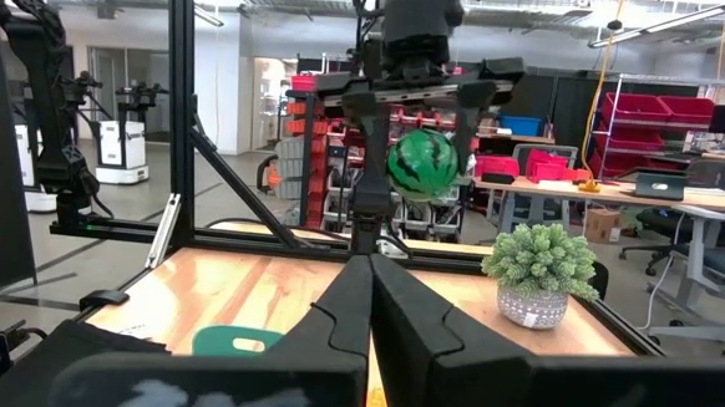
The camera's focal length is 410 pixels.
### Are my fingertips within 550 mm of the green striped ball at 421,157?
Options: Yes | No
Yes

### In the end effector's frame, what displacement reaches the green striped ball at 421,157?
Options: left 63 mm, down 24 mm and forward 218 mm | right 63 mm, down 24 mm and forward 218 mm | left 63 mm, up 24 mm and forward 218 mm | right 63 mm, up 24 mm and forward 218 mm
right 63 mm, down 24 mm and forward 218 mm

